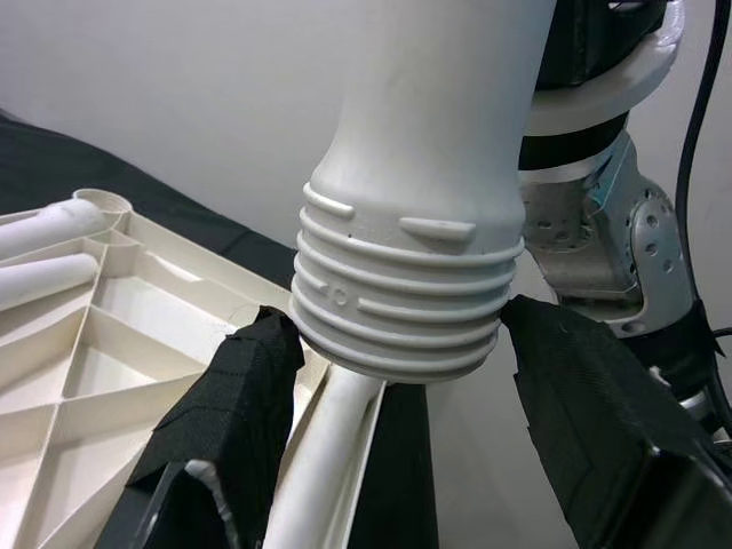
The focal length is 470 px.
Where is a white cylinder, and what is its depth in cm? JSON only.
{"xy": [410, 243], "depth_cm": 8.5}
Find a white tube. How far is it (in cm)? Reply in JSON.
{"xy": [26, 283], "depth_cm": 31.4}
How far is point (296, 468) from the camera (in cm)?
27.9
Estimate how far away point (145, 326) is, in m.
0.37
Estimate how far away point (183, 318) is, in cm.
40.9
